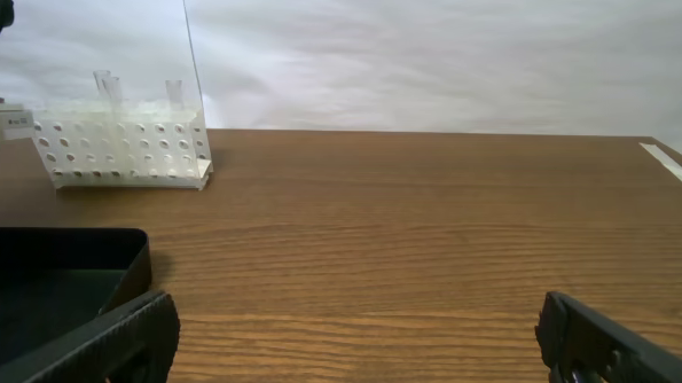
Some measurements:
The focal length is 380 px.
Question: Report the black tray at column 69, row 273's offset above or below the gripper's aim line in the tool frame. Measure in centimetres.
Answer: down: 14.2 centimetres

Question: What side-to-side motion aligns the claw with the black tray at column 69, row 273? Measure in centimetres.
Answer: left: 26.0 centimetres

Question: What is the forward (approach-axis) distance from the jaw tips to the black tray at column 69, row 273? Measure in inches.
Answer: 7.2 inches

